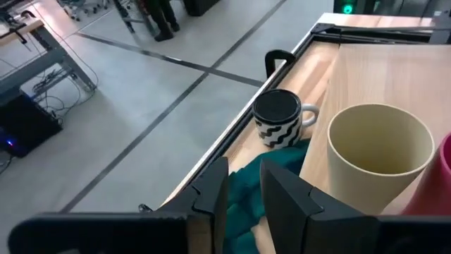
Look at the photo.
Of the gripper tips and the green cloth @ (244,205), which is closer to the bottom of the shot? The green cloth @ (244,205).
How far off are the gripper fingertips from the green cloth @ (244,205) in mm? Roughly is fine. About 336 millimetres.
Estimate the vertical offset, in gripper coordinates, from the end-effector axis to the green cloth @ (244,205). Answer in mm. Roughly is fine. Down 222 millimetres.
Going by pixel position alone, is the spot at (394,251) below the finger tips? Yes.
